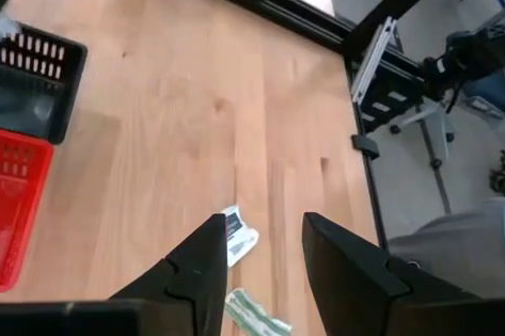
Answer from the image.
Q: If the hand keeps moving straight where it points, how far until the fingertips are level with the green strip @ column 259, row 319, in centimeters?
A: Roughly 17.6 centimeters ahead of the tips.
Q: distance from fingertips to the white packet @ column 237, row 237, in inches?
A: Approximately 10.7 inches.
